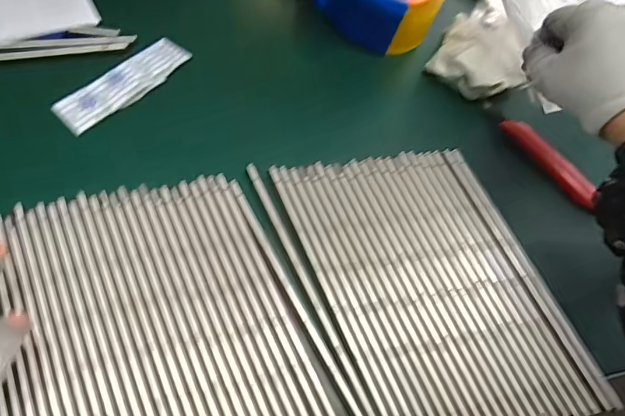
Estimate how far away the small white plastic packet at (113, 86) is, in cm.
41.9
